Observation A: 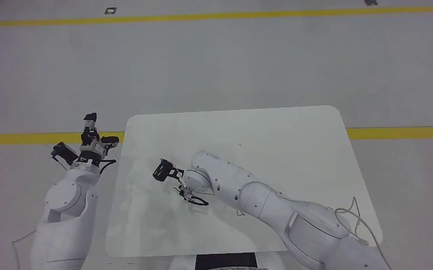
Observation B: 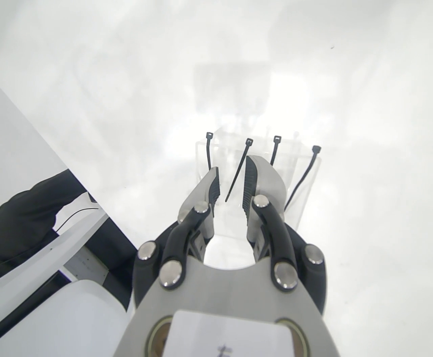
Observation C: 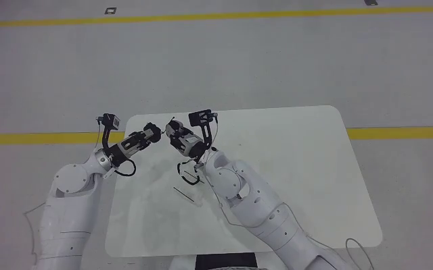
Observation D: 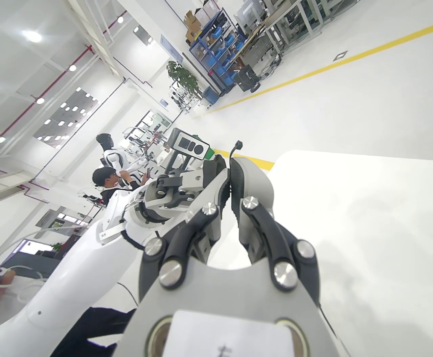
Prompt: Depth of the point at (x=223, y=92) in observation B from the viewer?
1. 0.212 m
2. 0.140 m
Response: 2

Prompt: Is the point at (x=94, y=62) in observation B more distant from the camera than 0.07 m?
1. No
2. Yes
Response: 2

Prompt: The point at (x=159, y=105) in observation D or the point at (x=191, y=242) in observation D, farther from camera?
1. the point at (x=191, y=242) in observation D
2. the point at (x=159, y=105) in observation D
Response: 2

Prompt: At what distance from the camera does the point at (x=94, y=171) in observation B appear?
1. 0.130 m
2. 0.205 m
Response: 2

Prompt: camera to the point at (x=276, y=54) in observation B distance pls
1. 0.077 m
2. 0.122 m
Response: 2

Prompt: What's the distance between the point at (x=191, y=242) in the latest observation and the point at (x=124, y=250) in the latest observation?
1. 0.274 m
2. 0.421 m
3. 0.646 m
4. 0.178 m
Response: 1

